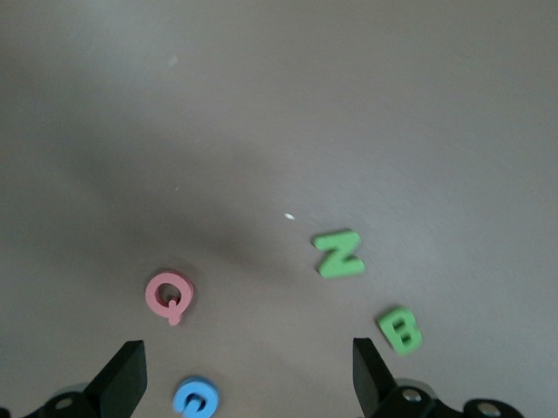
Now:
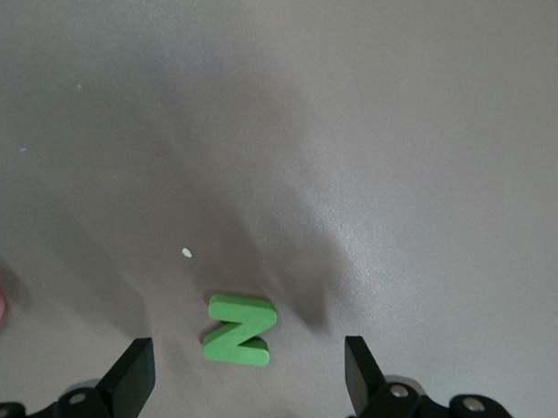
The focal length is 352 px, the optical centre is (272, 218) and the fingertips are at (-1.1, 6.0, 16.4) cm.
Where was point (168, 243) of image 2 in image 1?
[276, 215]
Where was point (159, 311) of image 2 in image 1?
[284, 259]
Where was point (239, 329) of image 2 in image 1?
[339, 252]
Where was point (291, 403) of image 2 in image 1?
[389, 293]
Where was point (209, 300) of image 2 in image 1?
[313, 241]
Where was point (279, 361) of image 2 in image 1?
[371, 265]
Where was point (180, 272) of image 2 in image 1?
[289, 230]
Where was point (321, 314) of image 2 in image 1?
[388, 229]
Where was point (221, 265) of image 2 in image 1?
[313, 217]
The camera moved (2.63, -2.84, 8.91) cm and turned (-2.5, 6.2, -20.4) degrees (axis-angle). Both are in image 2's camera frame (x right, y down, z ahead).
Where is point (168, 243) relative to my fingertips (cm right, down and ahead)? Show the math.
Match in image 1: (276, 215)
Lens distortion: small
With the camera's turn undone = (276, 215) rotated by (2.5, -6.2, 20.4) degrees = (242, 195)
Parallax in x = 242 - 168 = 74 px
Pixels from centre = 242 - 272 = -30 px
Depth = (focal length · move right - pixels from centre · move ahead) / parallax = (352 · 2.63 - (-30) · 8.91) / 74 = (925.76 - (-267.3)) / 74 = 1193.06 / 74 = 16.1 cm
Right of the camera = (x - centre x) · depth / focal length = (168 - 272) · 16.1 / 352 = -4.8 cm
Down from the camera = (y - centre y) · depth / focal length = (243 - 218) · 16.1 / 352 = 1.1 cm
Offset = (right, down, depth) - fingertips = (-4.8, 1.1, 16.1) - (-1.1, 6.0, 16.4) = (-3.7, -4.9, -0.3) cm
Is that point where the fingertips would close? no
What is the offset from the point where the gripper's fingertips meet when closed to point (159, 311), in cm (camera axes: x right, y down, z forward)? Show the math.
Match in image 1: (284, 259)
Lens distortion: small
With the camera's turn undone = (284, 259) rotated by (2.5, -6.2, 20.4) degrees = (234, 239)
Parallax in x = 234 - 159 = 75 px
Pixels from centre = 234 - 272 = -38 px
Depth = (focal length · move right - pixels from centre · move ahead) / parallax = (352 · 2.63 - (-38) · 8.91) / 75 = (925.76 - (-338.58)) / 75 = 1264.34 / 75 = 16.9 cm
Right of the camera = (x - centre x) · depth / focal length = (159 - 272) · 16.9 / 352 = -5.4 cm
Down from the camera = (y - centre y) · depth / focal length = (311 - 218) · 16.9 / 352 = 4.5 cm
Offset = (right, down, depth) - fingertips = (-5.4, 4.5, 16.9) - (-1.1, 6.0, 16.4) = (-4.3, -1.5, 0.5) cm
Is that point where the fingertips would close? maybe
